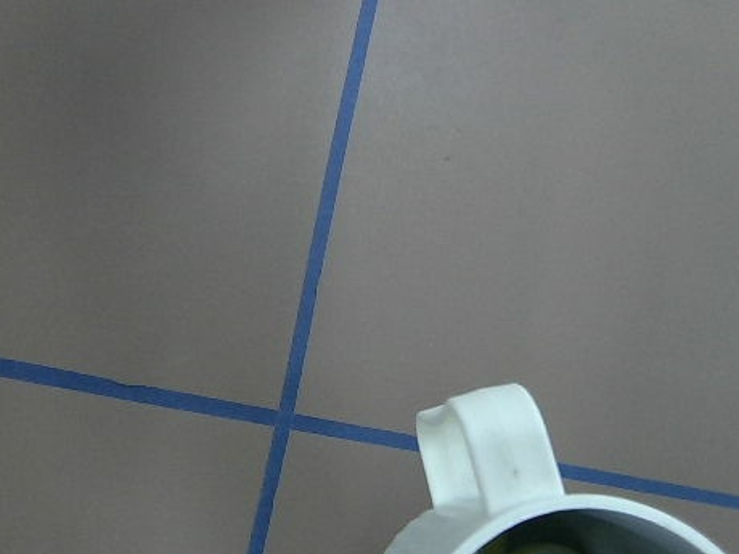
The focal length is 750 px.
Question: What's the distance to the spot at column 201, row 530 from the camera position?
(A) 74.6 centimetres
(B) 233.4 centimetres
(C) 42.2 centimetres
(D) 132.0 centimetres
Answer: (C) 42.2 centimetres

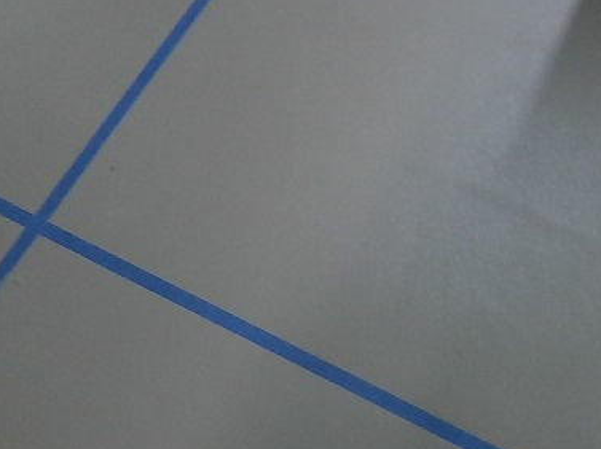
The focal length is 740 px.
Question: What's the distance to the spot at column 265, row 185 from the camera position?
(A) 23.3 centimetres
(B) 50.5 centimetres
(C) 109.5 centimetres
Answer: (B) 50.5 centimetres

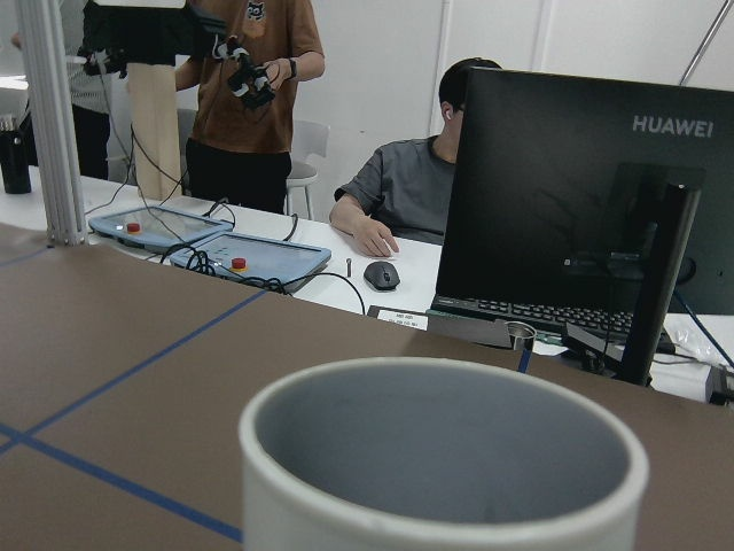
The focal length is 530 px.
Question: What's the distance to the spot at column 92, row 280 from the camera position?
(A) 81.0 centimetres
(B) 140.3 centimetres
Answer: (A) 81.0 centimetres

